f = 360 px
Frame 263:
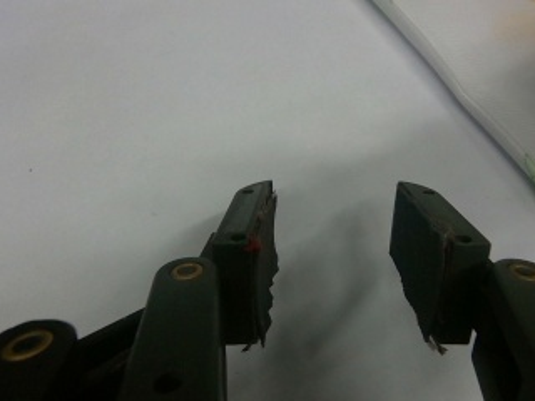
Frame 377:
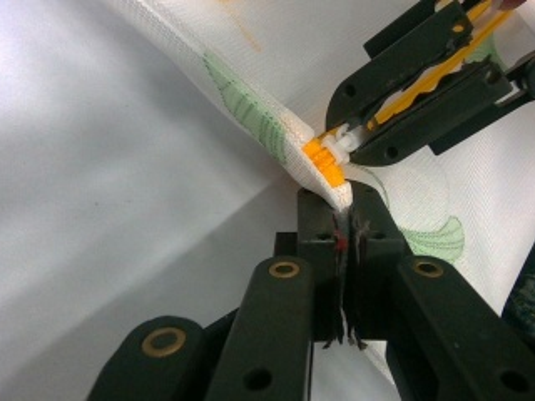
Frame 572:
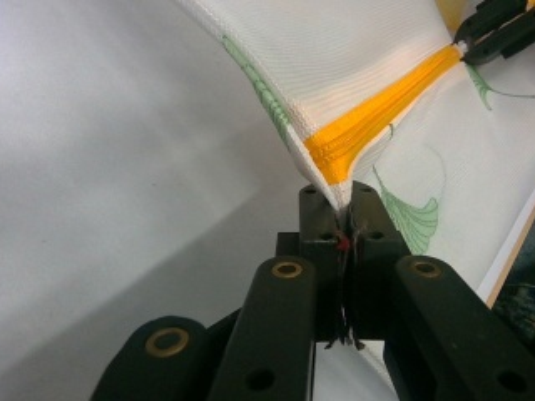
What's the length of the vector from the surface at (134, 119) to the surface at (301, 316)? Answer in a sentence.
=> A string stretched from the surface at (134, 119) to the surface at (301, 316) would measure 9.0 centimeters.
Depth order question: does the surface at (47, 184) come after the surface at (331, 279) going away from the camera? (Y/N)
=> Y
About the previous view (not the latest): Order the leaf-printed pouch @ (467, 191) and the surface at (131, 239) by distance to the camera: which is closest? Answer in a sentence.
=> Of the leaf-printed pouch @ (467, 191) and the surface at (131, 239), nearest the camera position is the surface at (131, 239).
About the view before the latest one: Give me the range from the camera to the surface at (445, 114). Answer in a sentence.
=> The surface at (445, 114) lies at roughly 9.2 centimeters from the camera.
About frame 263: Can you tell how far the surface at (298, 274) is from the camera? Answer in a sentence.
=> The camera's distance to the surface at (298, 274) comes out to 12.1 centimeters.
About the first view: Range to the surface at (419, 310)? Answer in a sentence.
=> The camera sees the surface at (419, 310) at a depth of 8.0 centimeters.
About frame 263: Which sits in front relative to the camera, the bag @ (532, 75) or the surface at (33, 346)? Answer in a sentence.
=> Comparing the bag @ (532, 75) and the surface at (33, 346), the smaller distance from the camera belongs to the surface at (33, 346).
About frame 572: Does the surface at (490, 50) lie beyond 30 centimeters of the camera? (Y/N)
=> N
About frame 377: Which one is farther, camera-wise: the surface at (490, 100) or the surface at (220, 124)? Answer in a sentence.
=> Looking at the surface at (490, 100) and the surface at (220, 124), the one further back is the surface at (220, 124).
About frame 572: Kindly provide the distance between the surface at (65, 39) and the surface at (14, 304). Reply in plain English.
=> Straight-line distance, the surface at (65, 39) to the surface at (14, 304): 8.1 centimeters.
